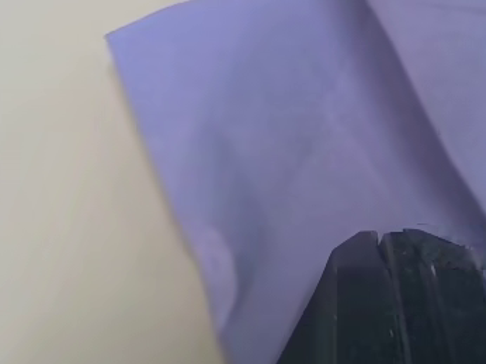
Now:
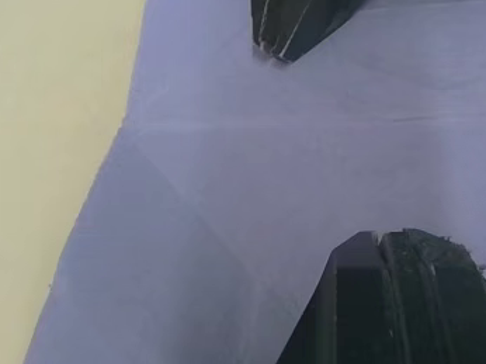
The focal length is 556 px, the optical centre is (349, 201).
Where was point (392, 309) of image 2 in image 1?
on the gripper
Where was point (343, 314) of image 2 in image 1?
on the gripper
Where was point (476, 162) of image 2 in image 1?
out of view
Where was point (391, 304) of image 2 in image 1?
on the gripper
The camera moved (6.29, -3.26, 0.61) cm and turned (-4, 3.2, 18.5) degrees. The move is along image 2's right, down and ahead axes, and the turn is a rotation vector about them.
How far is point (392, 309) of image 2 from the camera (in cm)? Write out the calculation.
Same point in image 1: it moves with the camera, so can't triangulate
Depth by eye ~ 6.6 cm
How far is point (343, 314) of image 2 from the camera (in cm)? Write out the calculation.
Same point in image 1: it moves with the camera, so can't triangulate
Depth by eye ~ 6.5 cm
